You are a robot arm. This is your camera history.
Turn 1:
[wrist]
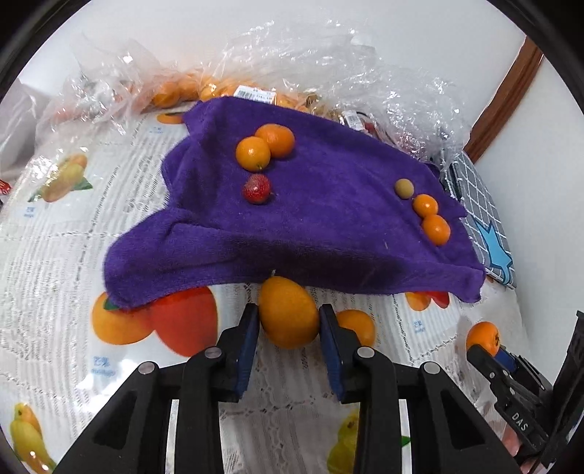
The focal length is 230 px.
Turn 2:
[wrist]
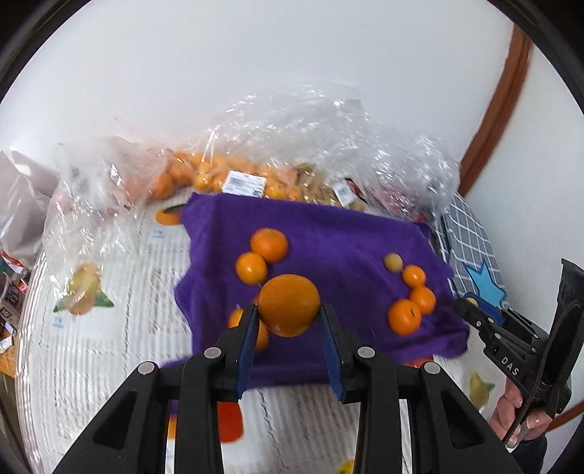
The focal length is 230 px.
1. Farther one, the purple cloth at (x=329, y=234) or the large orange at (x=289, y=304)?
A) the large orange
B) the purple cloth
B
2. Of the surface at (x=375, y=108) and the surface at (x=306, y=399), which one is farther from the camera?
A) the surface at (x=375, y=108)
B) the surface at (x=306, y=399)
A
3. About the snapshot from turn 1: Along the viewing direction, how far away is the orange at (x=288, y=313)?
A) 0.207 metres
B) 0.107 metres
B
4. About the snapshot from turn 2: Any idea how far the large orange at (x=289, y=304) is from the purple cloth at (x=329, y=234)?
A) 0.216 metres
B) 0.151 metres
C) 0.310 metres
A
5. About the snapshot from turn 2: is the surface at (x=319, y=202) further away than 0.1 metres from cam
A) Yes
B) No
A
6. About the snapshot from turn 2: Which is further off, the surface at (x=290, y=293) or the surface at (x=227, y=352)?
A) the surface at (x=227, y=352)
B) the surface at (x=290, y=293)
B
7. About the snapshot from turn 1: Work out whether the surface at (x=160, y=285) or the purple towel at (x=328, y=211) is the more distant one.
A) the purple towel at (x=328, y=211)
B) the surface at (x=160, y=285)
A
